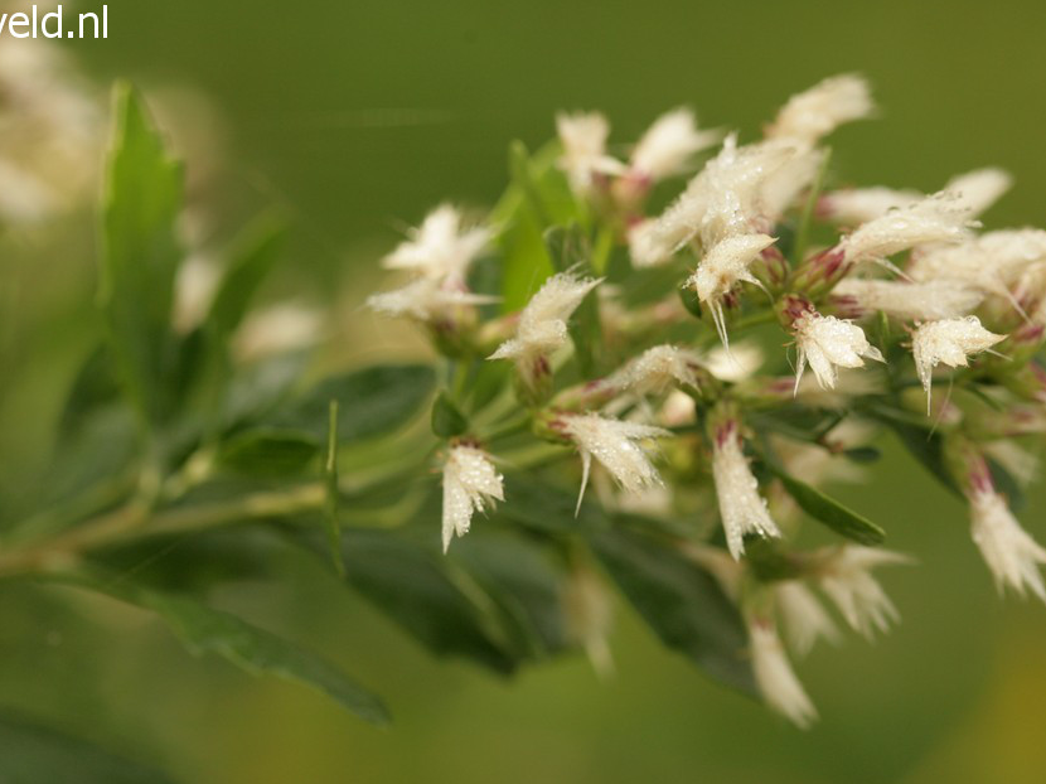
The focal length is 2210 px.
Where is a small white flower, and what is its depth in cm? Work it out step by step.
Location: (727, 199)
Edges: (629, 253), (816, 151)
Apparent size = sqrt((816 - 629)^2 + (253 - 151)^2) = 213 px
Physical size: about 1.8 cm
Depth = focal length * physical size / apparent size = 2210 * 1.8 / 213 = 18.7 cm
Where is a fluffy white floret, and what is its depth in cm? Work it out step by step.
Location: (1008, 546)
Edges: (973, 492), (1045, 600)
Apparent size = sqrt((1045 - 973)^2 + (600 - 492)^2) = 130 px
Physical size: about 1.1 cm
Depth = focal length * physical size / apparent size = 2210 * 1.1 / 130 = 18.7 cm
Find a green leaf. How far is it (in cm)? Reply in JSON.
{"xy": [33, 779], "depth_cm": 21.1}
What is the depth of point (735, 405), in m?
0.18
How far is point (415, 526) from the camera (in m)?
0.21
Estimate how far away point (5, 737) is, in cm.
21.4
